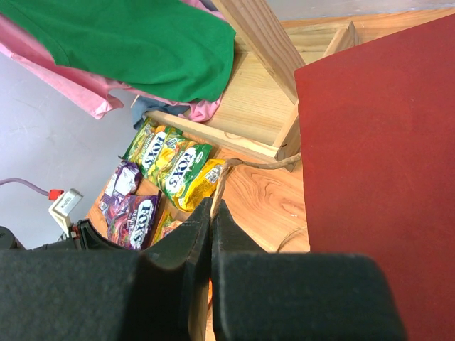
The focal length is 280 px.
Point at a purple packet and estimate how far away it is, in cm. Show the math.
Position in the image: (124, 182)
Edge pixels: (104, 216), (134, 164)
Apparent size = √((134 − 104)² + (216 − 164)²) = 60 px
True size ≈ 15.5 cm
Distance = focal length × true size / apparent size = 280 × 15.5 / 60 = 72.3 cm
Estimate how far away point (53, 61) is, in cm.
52.5
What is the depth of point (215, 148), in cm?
55.4
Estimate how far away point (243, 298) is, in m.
0.030
